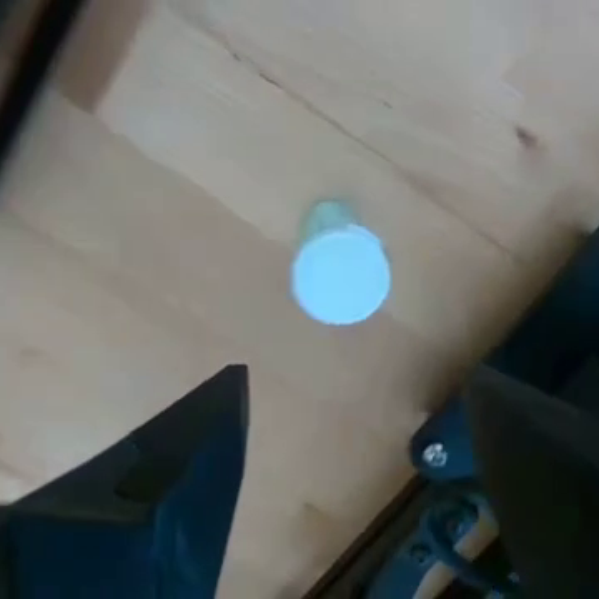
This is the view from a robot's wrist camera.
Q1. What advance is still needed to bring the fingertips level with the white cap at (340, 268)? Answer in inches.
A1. 1.7

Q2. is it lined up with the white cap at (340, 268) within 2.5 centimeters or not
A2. Yes

